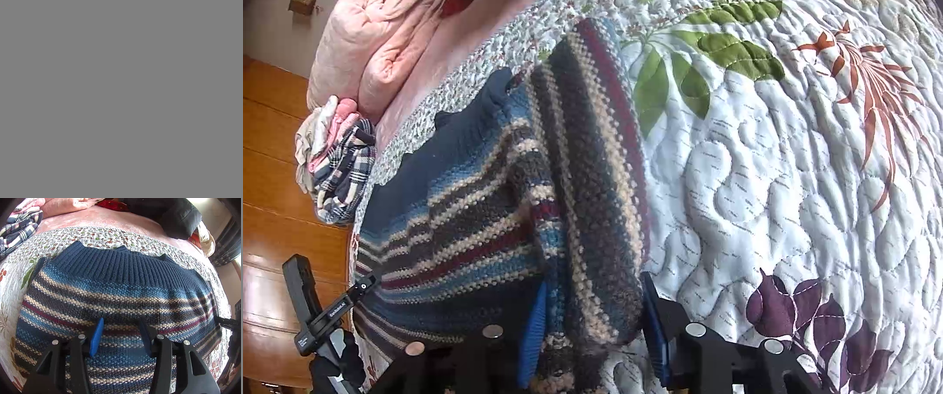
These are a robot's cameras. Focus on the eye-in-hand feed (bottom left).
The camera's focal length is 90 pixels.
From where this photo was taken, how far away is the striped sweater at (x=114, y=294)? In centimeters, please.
about 12.9 centimeters

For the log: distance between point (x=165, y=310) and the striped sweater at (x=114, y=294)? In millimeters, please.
about 82 millimeters

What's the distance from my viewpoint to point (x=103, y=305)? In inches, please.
about 4.9 inches

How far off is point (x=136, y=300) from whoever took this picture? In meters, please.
about 0.132 meters

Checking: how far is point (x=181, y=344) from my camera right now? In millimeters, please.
about 60 millimeters

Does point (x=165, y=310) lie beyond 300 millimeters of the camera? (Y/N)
N

